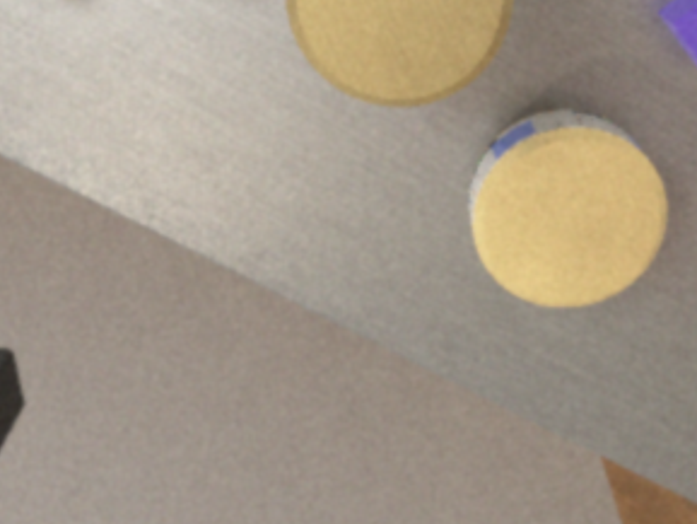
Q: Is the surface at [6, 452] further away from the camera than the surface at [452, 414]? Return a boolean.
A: false
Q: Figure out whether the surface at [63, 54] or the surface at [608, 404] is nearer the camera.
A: the surface at [63, 54]
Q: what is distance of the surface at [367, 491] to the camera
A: 99.4cm
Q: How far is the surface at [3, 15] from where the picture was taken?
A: 42.6cm
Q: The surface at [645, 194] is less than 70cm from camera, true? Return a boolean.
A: true
